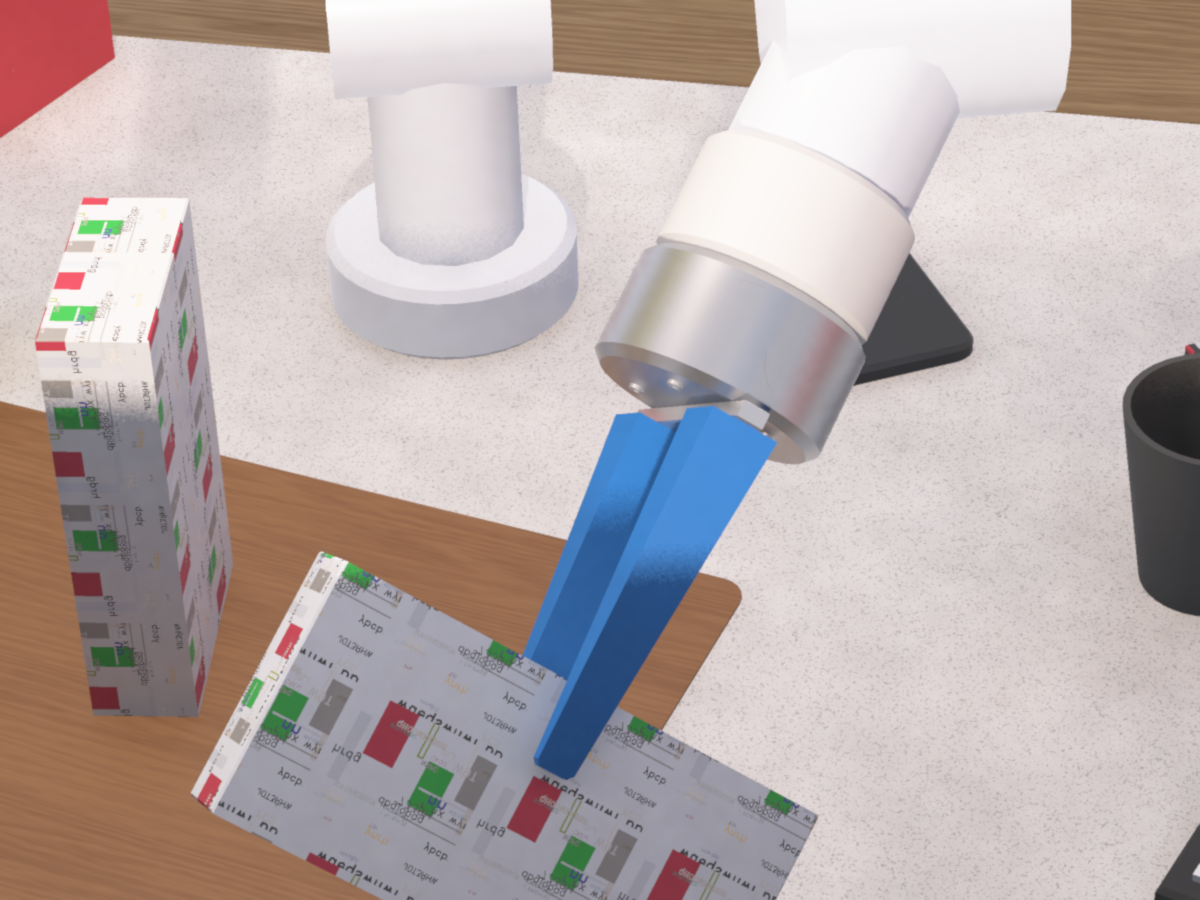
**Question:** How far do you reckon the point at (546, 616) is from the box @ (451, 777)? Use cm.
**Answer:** I get 7.6 centimeters.

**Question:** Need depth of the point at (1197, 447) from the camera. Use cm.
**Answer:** It's 132.0 centimeters away.

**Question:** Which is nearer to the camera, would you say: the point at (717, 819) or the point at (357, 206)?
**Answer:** The point at (717, 819) is the nearer one.

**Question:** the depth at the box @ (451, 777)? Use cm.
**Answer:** Its depth is about 102.5 centimeters.

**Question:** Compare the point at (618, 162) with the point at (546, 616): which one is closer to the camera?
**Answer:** The point at (546, 616), by the look of it.

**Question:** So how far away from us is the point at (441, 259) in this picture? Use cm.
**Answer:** It's roughly 144.4 centimeters from the lens.

